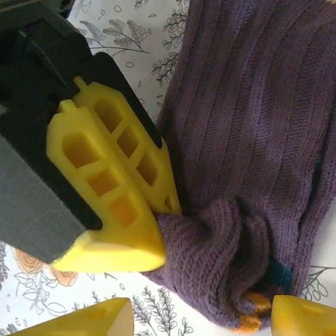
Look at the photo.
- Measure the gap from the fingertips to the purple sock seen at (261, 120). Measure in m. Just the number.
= 0.069
